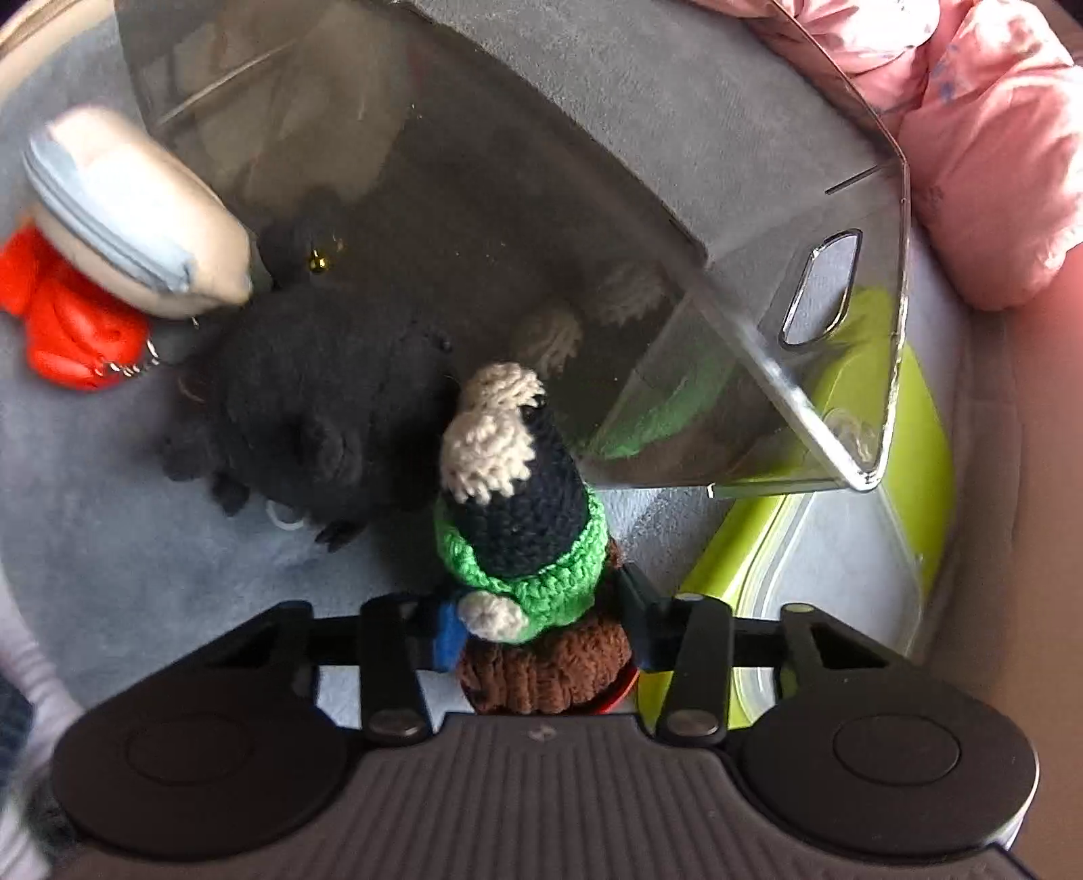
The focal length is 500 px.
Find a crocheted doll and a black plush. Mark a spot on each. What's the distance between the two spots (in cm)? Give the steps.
Crocheted doll: at (520, 530), depth ≈ 10.7 cm
Black plush: at (329, 389), depth ≈ 10.8 cm
Offset across the image ≈ 5.5 cm
Depth offset = 10.8 - 10.7 = 0.1 cm
Straight-line distance = √(offset across the image² + depth offset²) = √(5.5² + 0.1²) = 5.5 cm
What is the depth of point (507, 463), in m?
0.102
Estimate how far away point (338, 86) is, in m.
0.179
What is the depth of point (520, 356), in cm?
20.0
